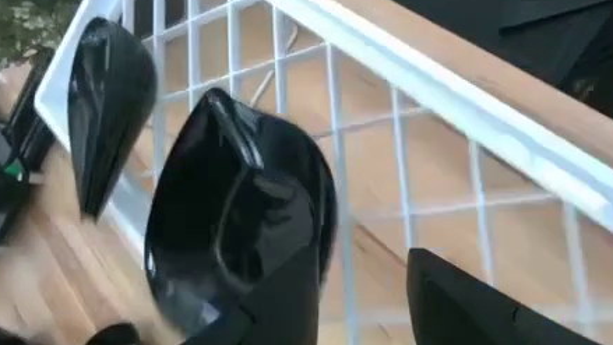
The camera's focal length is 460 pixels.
the slim teardrop at [102, 99] how wide It measures about 3.7 centimetres.
Depth reading at the rounded bowl at [239, 207]? Maybe 16.5 centimetres.
what is distance of the slim teardrop at [102, 99] to the camera It's about 20.4 centimetres away.
How long is the slim teardrop at [102, 99] from one end to the other? I'd guess 9.0 centimetres.
